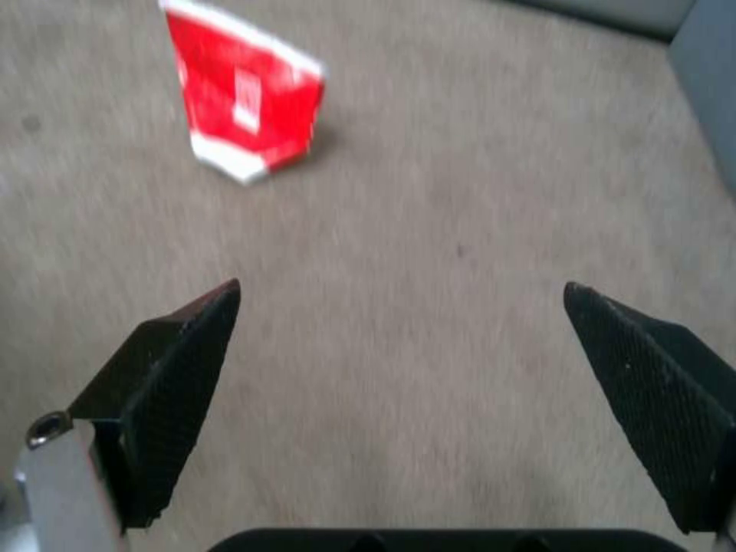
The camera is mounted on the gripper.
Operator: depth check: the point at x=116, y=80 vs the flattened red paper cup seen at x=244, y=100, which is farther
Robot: the point at x=116, y=80
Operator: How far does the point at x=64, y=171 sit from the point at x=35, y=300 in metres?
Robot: around 0.112 m
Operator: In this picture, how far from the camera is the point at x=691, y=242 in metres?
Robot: around 0.386 m
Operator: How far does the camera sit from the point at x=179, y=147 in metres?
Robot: around 0.375 m
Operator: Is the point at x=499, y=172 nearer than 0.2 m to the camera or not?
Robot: no
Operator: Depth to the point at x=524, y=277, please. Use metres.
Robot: around 0.338 m
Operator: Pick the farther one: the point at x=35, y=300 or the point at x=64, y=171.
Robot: the point at x=64, y=171
